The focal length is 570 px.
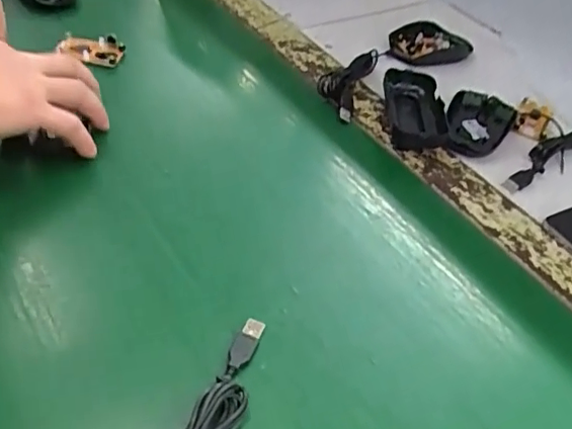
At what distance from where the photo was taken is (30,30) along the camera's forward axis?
66.6 cm

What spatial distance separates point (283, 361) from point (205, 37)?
0.46 meters

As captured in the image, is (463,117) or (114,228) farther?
(463,117)

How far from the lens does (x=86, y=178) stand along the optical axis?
0.48 metres

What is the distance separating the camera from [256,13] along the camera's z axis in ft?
2.28

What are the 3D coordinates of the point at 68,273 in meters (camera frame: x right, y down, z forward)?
(-0.200, 0.054, 0.516)

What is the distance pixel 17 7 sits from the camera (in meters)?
0.65

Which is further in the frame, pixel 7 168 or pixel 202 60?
pixel 202 60

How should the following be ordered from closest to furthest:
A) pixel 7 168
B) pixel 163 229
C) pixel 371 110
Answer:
pixel 7 168 → pixel 163 229 → pixel 371 110

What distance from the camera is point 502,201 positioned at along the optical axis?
49.3 cm

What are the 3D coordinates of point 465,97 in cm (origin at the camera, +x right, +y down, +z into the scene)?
(18.6, -12.2, 59.5)

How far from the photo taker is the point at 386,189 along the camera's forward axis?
556 millimetres

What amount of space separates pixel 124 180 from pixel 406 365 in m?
0.28

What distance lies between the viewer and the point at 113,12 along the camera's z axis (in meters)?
0.59

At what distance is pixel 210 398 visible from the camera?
331 millimetres

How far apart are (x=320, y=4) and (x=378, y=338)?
61.8cm

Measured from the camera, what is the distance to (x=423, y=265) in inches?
17.04

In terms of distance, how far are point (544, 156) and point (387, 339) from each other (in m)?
0.27

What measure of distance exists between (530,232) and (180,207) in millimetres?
297

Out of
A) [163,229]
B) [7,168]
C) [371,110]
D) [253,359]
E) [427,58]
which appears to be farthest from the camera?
[427,58]

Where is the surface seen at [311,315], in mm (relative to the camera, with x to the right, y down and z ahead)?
(17, 69, 391)

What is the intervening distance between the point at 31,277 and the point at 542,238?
44.3 cm

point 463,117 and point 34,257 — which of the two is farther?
point 463,117
